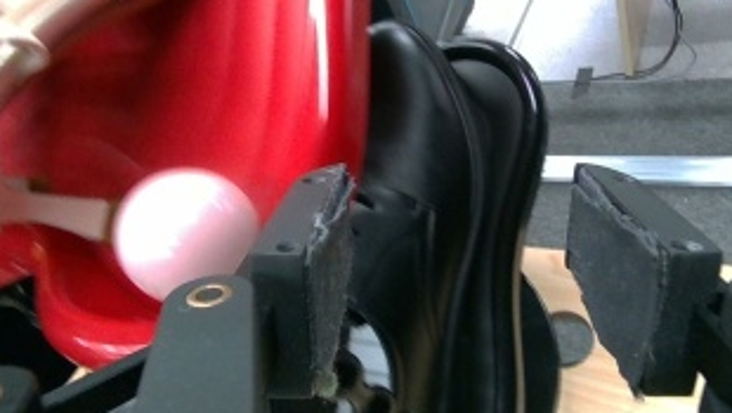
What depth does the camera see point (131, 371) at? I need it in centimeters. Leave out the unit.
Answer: 7.2
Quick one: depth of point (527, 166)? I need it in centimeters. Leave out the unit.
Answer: 28.0
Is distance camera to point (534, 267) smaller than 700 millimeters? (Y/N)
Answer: Y
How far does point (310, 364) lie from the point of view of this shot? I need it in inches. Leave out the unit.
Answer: 3.0
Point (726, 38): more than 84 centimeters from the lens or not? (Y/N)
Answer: Y
